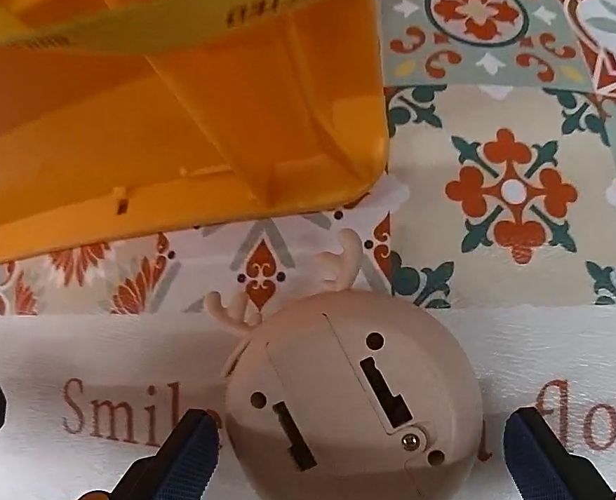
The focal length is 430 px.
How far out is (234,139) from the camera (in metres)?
0.11

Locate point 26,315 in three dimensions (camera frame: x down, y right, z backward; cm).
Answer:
(2.7, -13.9, -17.7)

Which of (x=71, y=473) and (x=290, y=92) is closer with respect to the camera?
(x=290, y=92)

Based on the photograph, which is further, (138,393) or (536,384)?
(138,393)

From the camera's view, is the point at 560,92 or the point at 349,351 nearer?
the point at 349,351

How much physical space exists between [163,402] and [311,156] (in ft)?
0.34

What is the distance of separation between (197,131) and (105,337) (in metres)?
0.09

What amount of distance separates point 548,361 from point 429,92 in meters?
0.11

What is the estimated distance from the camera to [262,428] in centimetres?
10.4

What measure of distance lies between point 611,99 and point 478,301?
11.3 centimetres

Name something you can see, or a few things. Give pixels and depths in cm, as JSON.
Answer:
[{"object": "round beige deer-shaped toy", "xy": [355, 420], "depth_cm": 9.9}]

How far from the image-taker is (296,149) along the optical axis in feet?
0.45

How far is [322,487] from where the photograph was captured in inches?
3.83

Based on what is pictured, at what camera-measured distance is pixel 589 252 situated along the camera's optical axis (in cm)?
13.1

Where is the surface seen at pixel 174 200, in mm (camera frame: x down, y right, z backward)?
(-19, -49, -154)

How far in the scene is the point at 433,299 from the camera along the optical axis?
0.455ft

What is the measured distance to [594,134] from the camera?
0.14 m

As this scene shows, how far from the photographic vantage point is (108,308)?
0.17m
